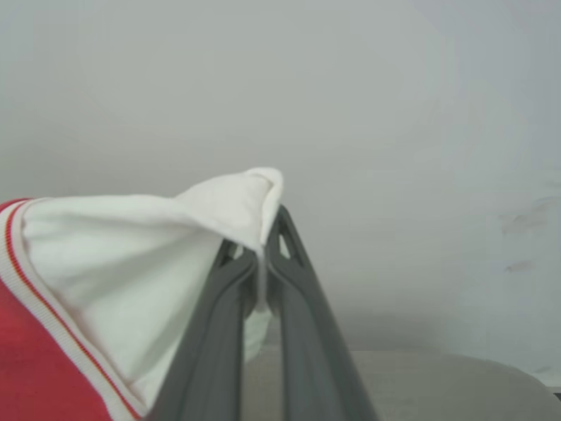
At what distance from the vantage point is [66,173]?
0.48m

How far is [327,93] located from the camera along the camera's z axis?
0.41 metres

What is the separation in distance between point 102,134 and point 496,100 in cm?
49.8

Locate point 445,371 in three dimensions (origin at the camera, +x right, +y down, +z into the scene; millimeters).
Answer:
(189, 185, 414)

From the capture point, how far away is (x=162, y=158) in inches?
18.27

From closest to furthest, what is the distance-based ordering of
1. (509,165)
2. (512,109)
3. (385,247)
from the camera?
(512,109)
(509,165)
(385,247)

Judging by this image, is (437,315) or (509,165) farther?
(437,315)

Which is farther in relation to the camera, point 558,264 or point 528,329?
point 528,329

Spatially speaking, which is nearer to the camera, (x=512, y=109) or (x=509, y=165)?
(x=512, y=109)

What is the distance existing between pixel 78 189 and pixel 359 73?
16.72 inches

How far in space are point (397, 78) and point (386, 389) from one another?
0.35m

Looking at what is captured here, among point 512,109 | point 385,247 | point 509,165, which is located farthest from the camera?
point 385,247

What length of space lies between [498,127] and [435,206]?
0.421 feet

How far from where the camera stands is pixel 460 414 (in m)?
0.37

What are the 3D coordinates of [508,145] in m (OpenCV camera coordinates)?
(0.287, -0.083, 0.445)

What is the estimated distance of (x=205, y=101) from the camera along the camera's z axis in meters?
0.42

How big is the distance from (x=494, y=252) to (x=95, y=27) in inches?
24.78

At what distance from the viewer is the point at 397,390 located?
38.7cm

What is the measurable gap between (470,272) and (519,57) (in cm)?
32.8

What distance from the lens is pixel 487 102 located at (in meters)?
0.42

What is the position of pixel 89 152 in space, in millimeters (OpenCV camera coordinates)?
(-267, -81, 460)

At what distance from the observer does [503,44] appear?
38.0cm

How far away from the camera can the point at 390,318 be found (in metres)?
0.64
